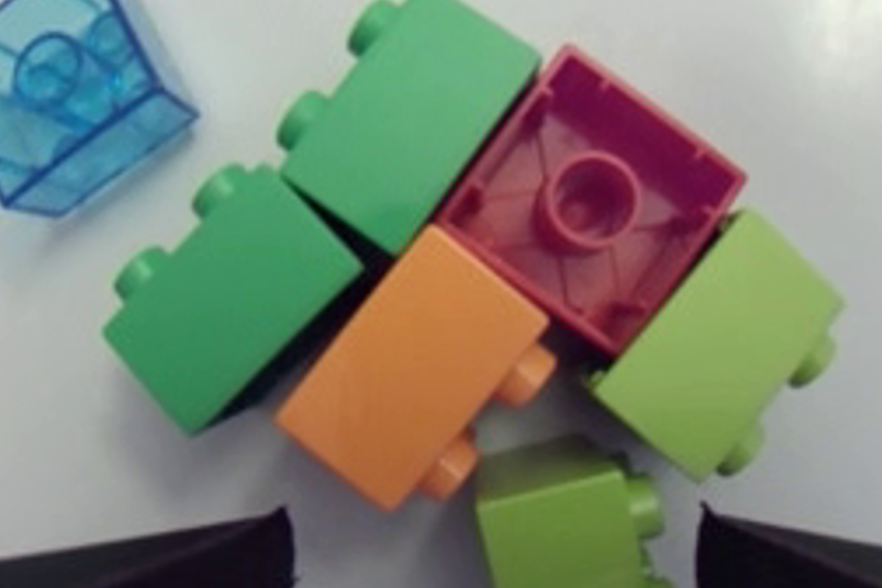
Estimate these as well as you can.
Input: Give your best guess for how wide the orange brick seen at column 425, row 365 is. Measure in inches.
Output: around 0.7 in
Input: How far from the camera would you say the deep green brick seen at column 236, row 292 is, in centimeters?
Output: around 9.5 cm
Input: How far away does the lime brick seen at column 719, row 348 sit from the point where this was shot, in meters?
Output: around 0.098 m
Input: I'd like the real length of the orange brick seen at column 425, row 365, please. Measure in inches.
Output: around 1.3 in
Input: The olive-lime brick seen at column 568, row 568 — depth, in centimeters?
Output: around 9.8 cm
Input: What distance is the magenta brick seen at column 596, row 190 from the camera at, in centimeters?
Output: around 11.0 cm
